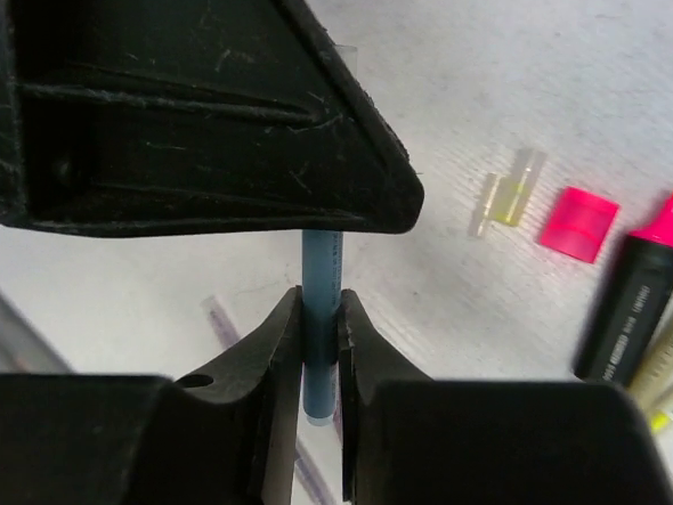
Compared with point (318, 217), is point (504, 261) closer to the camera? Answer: no
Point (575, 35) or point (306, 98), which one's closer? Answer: point (306, 98)
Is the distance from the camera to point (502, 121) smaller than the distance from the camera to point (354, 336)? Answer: no
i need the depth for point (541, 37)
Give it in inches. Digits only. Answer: 8.6
